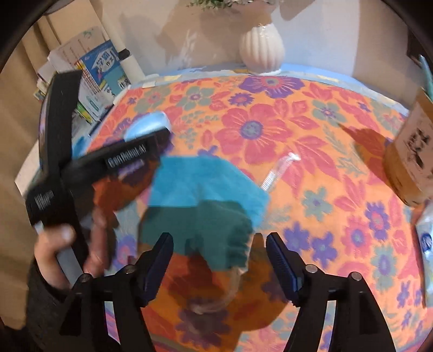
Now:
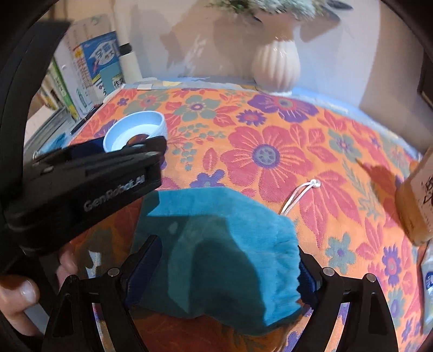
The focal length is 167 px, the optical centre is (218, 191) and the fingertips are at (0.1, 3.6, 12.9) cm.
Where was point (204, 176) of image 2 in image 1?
[203, 152]
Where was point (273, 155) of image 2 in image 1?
[257, 129]
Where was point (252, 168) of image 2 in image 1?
[240, 141]
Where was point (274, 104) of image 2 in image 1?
[262, 84]
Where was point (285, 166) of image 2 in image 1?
[268, 136]
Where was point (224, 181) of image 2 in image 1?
[217, 153]
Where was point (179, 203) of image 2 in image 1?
[182, 175]
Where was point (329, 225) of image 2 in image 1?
[305, 180]
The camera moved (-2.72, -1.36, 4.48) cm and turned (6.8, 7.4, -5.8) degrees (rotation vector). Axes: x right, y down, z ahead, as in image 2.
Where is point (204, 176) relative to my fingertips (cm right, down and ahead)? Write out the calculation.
Same point in image 1: (203, 152)
Lens distortion: small
Without the rotation = (203, 152) rotated by (-6.8, -7.4, 5.8) degrees = (184, 170)
Disparity in x = 184 - 204 = -20 px
Pixels from centre = 184 - 218 = -34 px
Depth = (focal length * move right - pixels from centre * move ahead) / disparity = (167 * (-2.72) - (-34) * 4.48) / (-20) = (-454.24 - (-152.32)) / (-20) = -301.92 / (-20) = 15.1 cm
Right of the camera = (x - centre x) * depth / focal length = (204 - 218) * 15.1 / 167 = -1.3 cm
Down from the camera = (y - centre y) * depth / focal length = (176 - 191) * 15.1 / 167 = -1.4 cm
Offset = (right, down, depth) - fingertips = (-1.3, -1.4, 15.1) - (0.1, 3.6, 12.9) = (-1.4, -5.0, 2.2) cm
Between the fingers? no
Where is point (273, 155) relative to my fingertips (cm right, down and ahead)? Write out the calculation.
Same point in image 1: (257, 129)
Lens distortion: small
Without the rotation = (257, 129) rotated by (-6.8, -7.4, 5.8) degrees = (239, 155)
Disparity in x = 239 - 273 = -34 px
Pixels from centre = 239 - 218 = 21 px
Depth = (focal length * move right - pixels from centre * move ahead) / disparity = (167 * (-2.72) - 21 * 4.48) / (-34) = (-454.24 - 94.08) / (-34) = -548.32 / (-34) = 16.1 cm
Right of the camera ≈ 5.6 cm
Down from the camera ≈ -3.7 cm
Offset = (right, down, depth) - fingertips = (5.6, -3.7, 16.1) - (0.1, 3.6, 12.9) = (5.5, -7.3, 3.2) cm
Between the fingers? no
